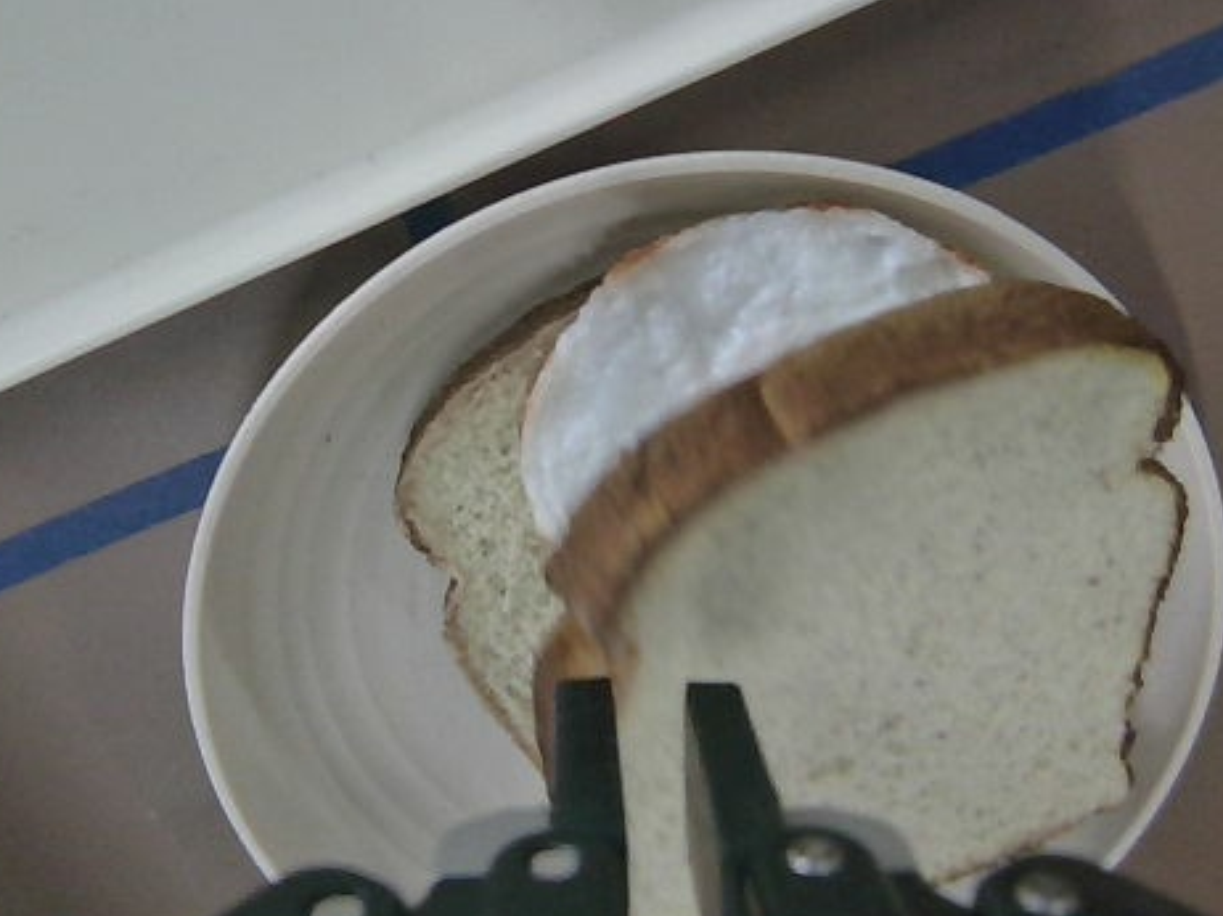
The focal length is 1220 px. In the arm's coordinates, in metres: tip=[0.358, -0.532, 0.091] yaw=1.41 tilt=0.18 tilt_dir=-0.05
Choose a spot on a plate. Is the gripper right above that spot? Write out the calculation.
Plate: pixel (350, 745)
Going straight down, the gripper lands at: (637, 669)
Gap right in the picture ≈ -0.055 m
Gap up in the picture ≈ -0.055 m
Picture right, in the arm's axes = (cos(yaw), sin(yaw)) = (cos(1.41), sin(1.41)) = (0.160, 0.987)
Picture up, in the arm's axes = (-sin(yaw), cos(yaw)) = (-0.987, 0.160)
Move = gap right · picture right + gap up · picture up = -0.055 · (0.160, 0.987) + (-0.055) · (-0.987, 0.160) = (0.045, -0.063) m
New position = tip + move = (0.358, -0.532) + (0.045, -0.063) = (0.403, -0.595) m
Distance to move = √(0.045² + (-0.063)²) = 0.077 m
Lined up (within 0.02 m)? 0.077 ≥ 0.02, so no
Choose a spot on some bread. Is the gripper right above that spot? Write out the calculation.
Bread: pixel (909, 538)
Going straight down, the gripper lands at: (637, 669)
Gap right in the picture ≈ 0.042 m
Gap up in the picture ≈ 0.015 m
Picture right, in the arm's axes = (cos(yaw), sin(yaw)) = (cos(1.41), sin(1.41)) = (0.160, 0.987)
Picture up, in the arm's axes = (-sin(yaw), cos(yaw)) = (-0.987, 0.160)
Move = gap right · picture right + gap up · picture up = 0.042 · (0.160, 0.987) + 0.015 · (-0.987, 0.160) = (-0.008, 0.044) m
New position = tip + move = (0.358, -0.532) + (-0.008, 0.044) = (0.350, -0.488) m
Distance to move = √((-0.008)² + 0.044²) = 0.045 m
Lined up (within 0.02 m)? 0.045 ≥ 0.02, so no
